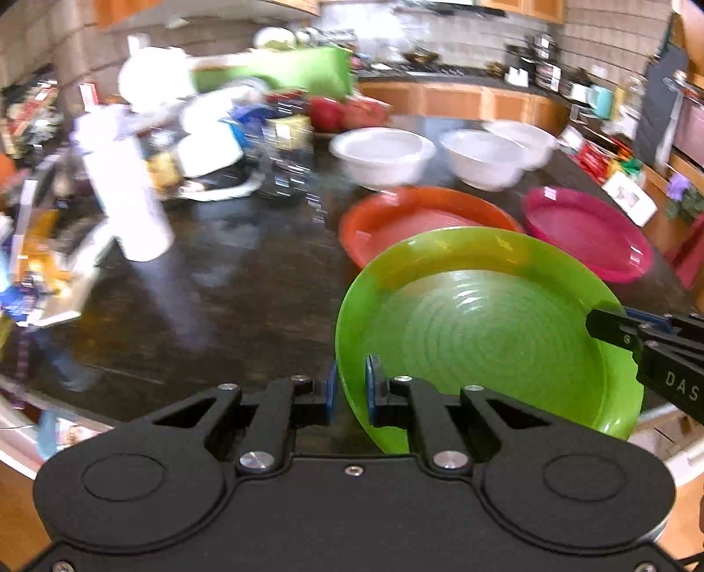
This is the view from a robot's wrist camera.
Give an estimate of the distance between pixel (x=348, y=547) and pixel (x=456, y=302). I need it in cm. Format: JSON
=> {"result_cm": 17.2}
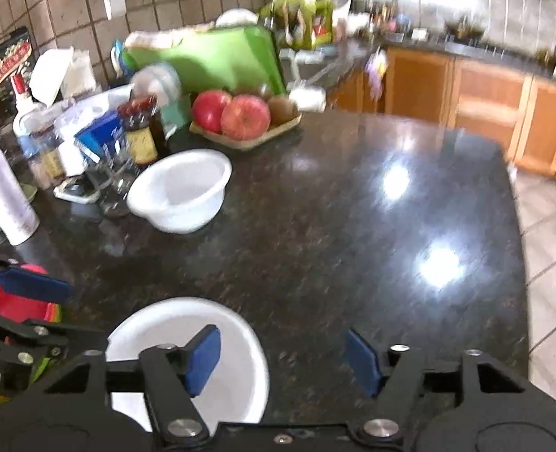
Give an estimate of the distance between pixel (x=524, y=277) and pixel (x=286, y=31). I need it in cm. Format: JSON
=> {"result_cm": 189.3}
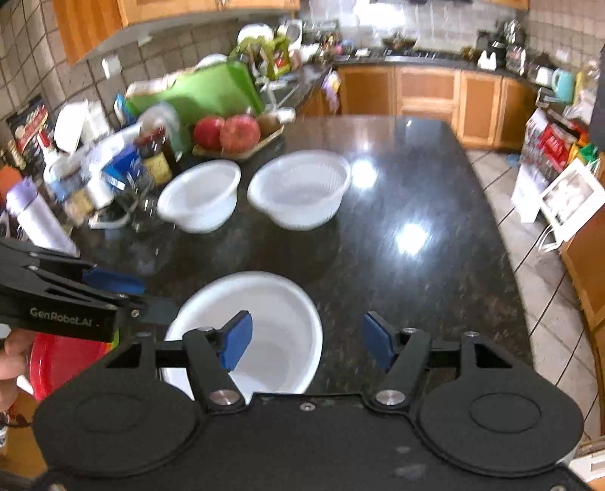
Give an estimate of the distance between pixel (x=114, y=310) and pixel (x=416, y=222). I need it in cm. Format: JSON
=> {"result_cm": 33.1}
